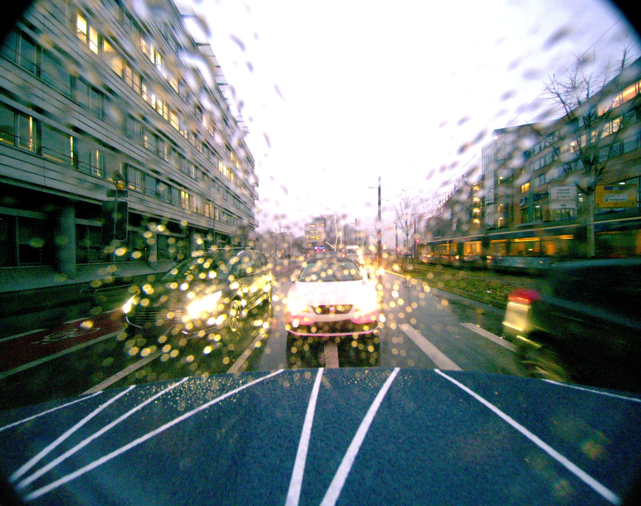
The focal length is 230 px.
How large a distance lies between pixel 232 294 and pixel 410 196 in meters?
15.1

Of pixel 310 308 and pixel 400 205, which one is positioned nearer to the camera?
pixel 310 308

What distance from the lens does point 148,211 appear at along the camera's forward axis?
15717mm

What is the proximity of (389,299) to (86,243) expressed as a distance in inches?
650

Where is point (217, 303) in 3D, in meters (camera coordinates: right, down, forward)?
(-1.94, 0.89, 4.16)

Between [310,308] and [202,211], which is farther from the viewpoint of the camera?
[202,211]

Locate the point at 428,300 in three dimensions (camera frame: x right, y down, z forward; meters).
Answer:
(3.52, 1.50, 7.44)

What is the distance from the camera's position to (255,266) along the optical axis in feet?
21.2

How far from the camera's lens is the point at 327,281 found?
22.2 feet

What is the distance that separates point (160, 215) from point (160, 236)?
303 cm

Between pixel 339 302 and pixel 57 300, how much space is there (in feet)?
38.2

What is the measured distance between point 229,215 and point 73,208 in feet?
71.4

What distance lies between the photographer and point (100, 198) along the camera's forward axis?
12.0m

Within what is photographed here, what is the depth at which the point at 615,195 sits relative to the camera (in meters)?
20.1

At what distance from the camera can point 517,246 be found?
49.2 ft

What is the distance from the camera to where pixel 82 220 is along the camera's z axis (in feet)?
41.0

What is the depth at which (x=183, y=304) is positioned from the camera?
3831mm

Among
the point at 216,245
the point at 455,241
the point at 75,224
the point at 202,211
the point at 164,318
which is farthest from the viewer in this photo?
the point at 216,245

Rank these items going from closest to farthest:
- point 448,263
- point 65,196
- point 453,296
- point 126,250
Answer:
point 453,296 < point 65,196 < point 126,250 < point 448,263

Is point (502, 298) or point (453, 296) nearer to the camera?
point (502, 298)

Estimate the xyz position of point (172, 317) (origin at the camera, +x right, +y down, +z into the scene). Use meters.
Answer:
(-2.36, 0.97, 3.56)

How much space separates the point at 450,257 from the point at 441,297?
58.6 ft

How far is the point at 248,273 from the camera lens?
598 centimetres
